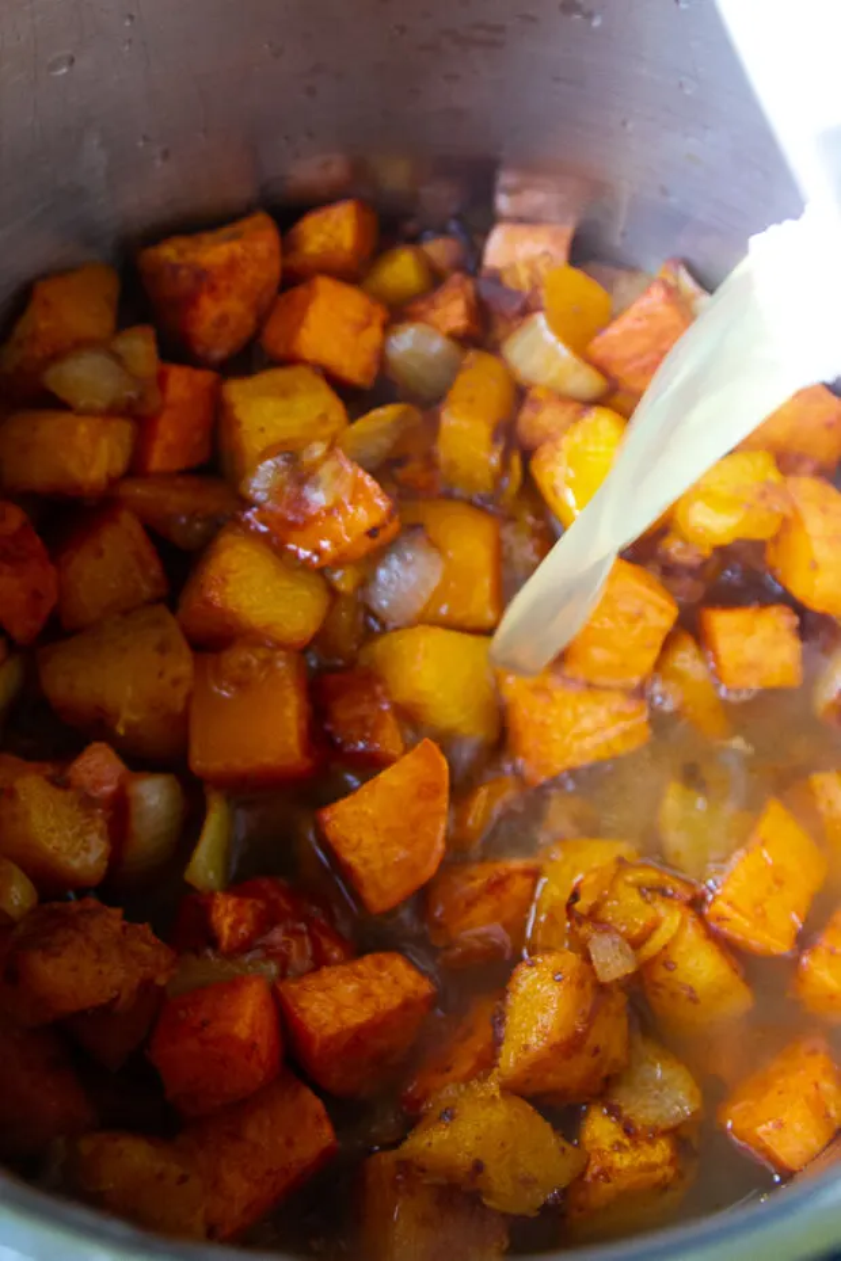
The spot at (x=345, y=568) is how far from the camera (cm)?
30.9 cm
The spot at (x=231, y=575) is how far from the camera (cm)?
29.7 cm
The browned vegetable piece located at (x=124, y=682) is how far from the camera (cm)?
29.1 cm
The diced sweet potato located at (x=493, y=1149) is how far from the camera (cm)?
25.8 cm
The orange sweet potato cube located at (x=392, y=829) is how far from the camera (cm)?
28.7 cm
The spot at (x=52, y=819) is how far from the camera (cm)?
27.5 cm
